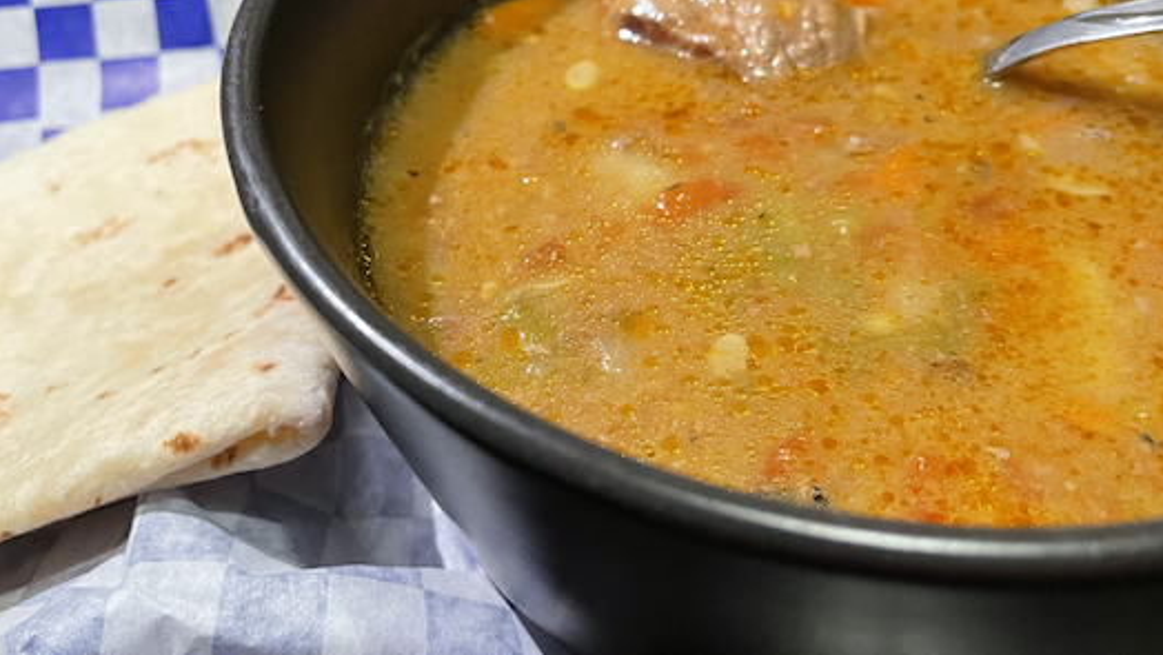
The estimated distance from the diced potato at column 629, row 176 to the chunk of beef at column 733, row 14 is 3.5 cm.
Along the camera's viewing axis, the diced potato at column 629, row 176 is 21.6 cm out.
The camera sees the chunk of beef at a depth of 23.6 cm.
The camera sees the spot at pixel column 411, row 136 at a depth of 23.0 cm.
